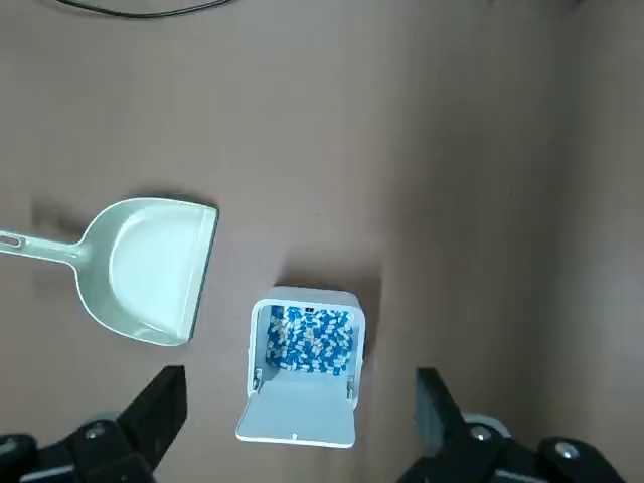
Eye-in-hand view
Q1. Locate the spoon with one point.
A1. Not in view

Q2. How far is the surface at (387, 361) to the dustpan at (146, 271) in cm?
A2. About 41.8 centimetres

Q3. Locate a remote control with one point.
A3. No remote control visible

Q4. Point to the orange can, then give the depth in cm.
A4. Not in this picture

